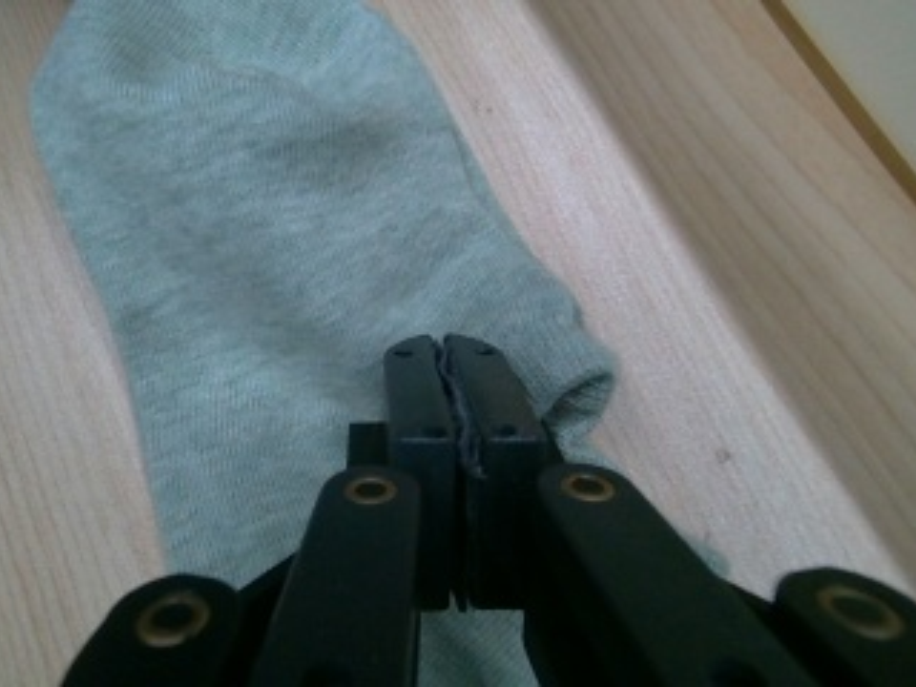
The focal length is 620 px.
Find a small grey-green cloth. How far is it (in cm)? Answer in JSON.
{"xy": [296, 236], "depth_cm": 10.4}
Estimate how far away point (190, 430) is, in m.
0.098
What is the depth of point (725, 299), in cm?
11.6
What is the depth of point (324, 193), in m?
0.106
